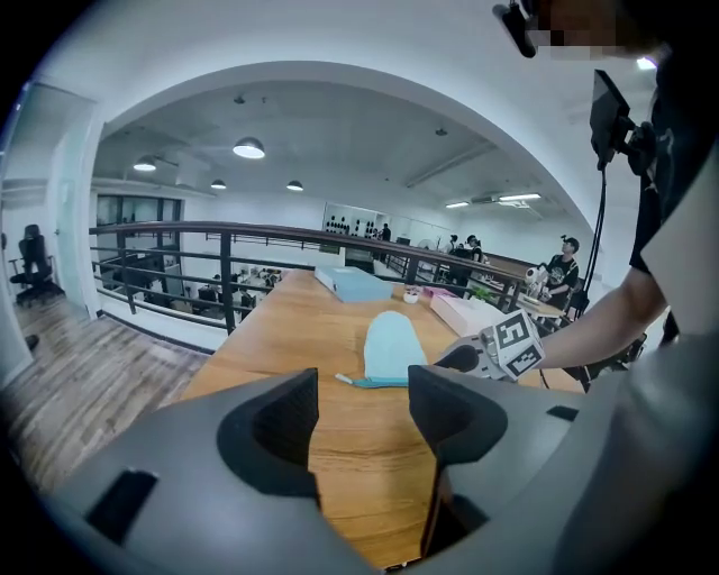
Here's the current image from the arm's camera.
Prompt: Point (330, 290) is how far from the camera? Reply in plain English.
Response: The camera sees point (330, 290) at a depth of 69.8 cm.

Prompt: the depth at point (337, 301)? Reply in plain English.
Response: The z-distance from the camera to point (337, 301) is 61.2 cm.

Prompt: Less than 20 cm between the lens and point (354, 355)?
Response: No.

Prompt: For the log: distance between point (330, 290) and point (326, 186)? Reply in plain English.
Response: Measured point to point, point (330, 290) and point (326, 186) are 594.6 cm apart.

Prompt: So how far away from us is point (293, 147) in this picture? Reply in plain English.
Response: The estimated depth of point (293, 147) from the camera is 372.3 cm.

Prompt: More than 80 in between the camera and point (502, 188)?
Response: Yes.

